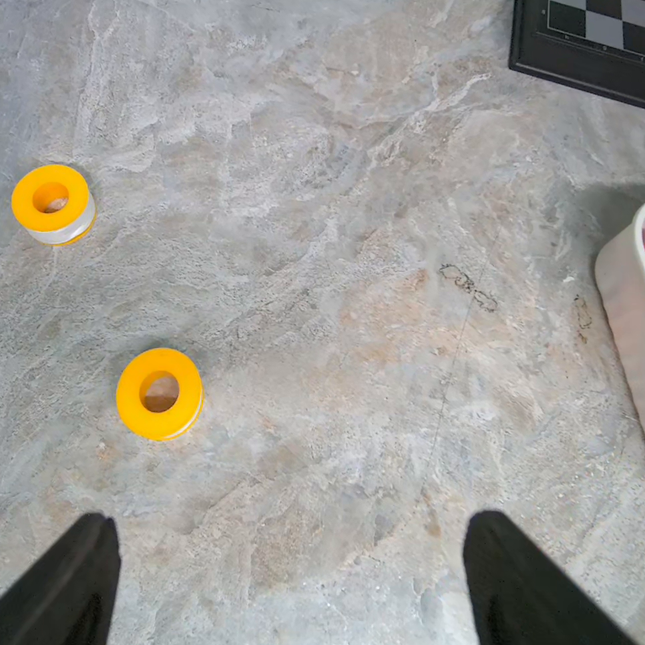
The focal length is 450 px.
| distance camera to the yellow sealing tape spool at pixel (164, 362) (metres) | 0.331 |
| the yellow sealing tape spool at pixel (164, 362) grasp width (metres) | 0.061 |
